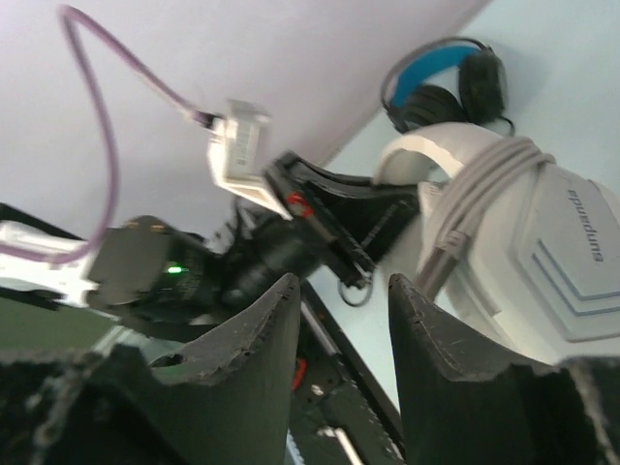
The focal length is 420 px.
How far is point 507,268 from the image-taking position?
0.174 metres

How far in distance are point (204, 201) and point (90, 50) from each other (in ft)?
1.008

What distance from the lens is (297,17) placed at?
65.8 cm

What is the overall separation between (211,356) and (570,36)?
2.376 ft

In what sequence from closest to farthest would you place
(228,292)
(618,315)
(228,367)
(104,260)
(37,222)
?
(228,367) → (618,315) → (104,260) → (228,292) → (37,222)

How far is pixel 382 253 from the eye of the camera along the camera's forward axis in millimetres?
323

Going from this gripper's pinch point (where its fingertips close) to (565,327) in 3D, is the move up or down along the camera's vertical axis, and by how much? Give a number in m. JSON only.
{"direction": "down", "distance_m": 0.022}

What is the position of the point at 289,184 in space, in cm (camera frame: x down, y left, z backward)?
(-3.1, 1.3, -27.5)

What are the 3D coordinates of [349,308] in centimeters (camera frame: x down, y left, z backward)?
(11.2, -5.9, -61.1)

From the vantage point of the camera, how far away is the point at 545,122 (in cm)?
55.5

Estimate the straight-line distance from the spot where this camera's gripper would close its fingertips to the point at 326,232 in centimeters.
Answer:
13.9

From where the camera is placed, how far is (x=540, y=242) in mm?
175

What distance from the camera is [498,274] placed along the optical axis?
175 mm

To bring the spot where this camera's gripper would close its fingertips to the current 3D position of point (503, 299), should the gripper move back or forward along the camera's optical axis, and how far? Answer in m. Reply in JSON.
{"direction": "forward", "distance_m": 0.024}

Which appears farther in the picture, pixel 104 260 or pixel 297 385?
pixel 297 385

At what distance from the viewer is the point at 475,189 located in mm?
192

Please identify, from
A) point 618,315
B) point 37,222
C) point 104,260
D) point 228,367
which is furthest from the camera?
point 37,222

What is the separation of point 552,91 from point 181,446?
67.0 cm

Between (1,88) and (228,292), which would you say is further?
(1,88)

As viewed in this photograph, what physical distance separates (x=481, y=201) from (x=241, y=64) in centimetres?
57.0

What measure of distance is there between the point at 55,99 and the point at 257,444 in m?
0.644

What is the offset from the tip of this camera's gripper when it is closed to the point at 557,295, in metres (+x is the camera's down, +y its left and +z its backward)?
(0.009, -0.094, -0.020)

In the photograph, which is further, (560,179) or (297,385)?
(297,385)

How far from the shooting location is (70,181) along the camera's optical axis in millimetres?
667

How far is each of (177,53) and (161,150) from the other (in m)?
0.157

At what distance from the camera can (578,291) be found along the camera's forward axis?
0.555 feet

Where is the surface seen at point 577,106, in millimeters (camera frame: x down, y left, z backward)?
(-173, -366, -537)
